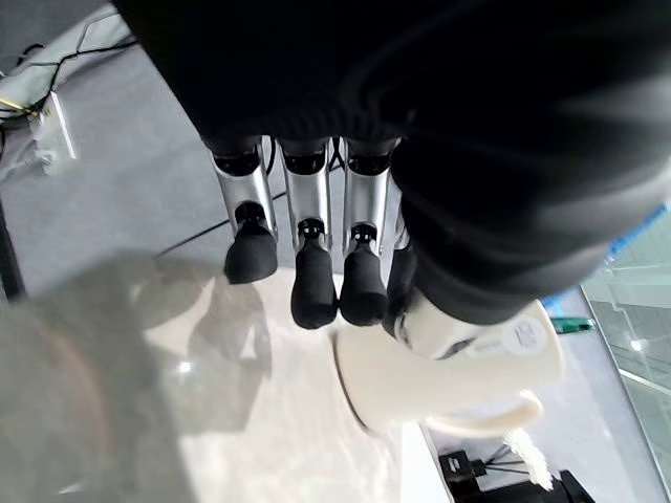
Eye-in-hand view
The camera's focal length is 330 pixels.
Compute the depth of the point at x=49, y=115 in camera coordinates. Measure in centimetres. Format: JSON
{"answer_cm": 66.8}
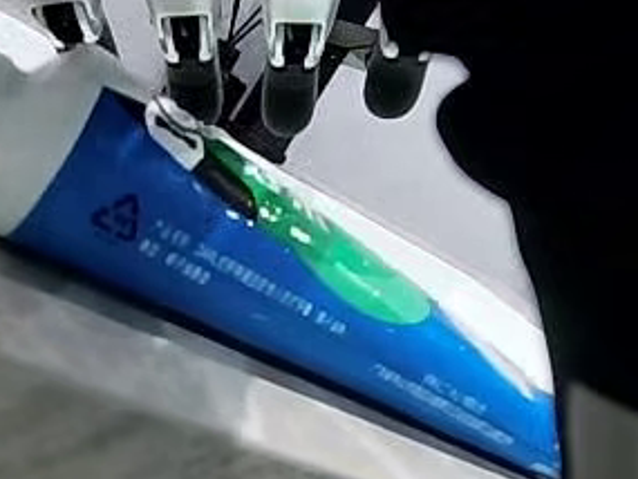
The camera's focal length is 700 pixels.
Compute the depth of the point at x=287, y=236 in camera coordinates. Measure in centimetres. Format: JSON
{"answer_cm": 17.5}
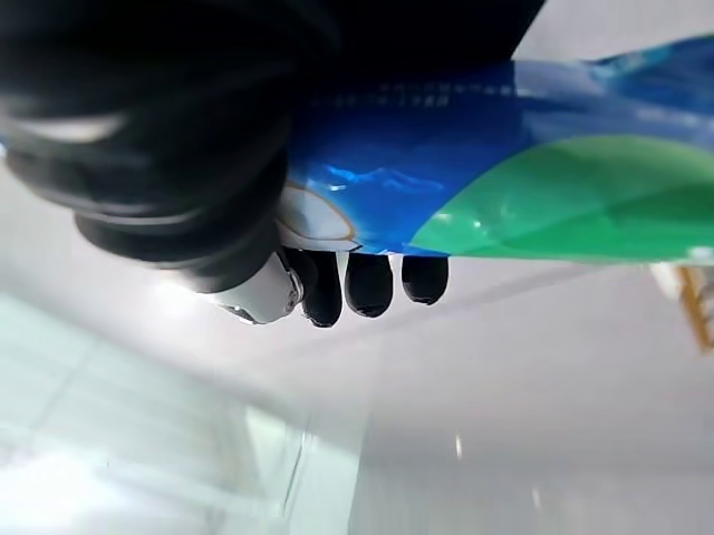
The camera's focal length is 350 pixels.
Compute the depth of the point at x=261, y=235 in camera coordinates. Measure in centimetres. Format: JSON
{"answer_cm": 7.7}
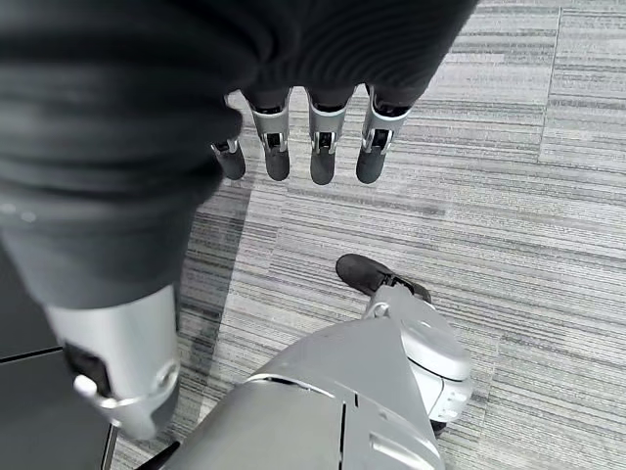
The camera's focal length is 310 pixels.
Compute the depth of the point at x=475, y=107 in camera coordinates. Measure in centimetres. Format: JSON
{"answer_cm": 55.7}
